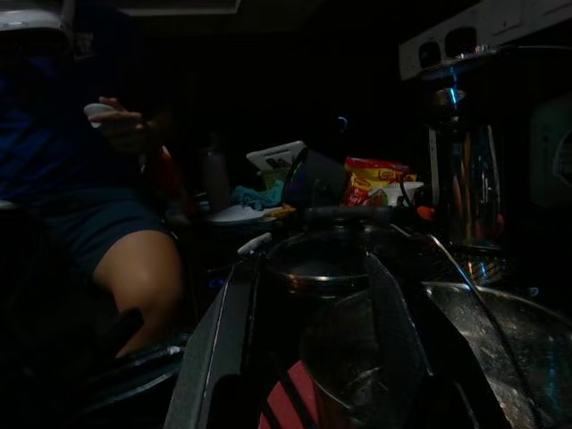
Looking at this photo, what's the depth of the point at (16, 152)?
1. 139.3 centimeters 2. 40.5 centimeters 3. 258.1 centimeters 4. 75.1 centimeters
4
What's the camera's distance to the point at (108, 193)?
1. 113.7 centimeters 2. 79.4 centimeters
2
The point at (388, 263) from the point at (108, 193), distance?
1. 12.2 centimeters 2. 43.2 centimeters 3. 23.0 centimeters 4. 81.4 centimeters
4
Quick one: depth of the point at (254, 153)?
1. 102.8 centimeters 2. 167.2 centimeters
1
